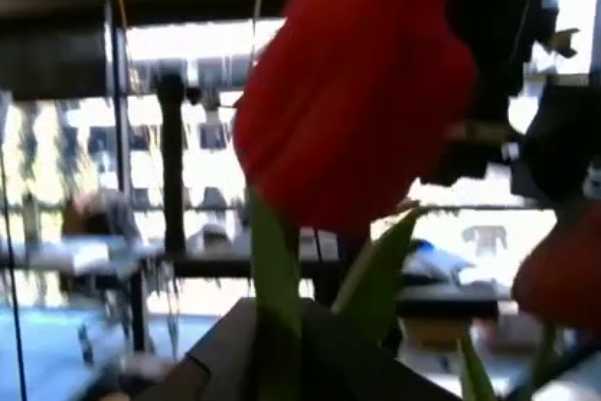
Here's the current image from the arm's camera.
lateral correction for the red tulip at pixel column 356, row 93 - right: 1.2 cm
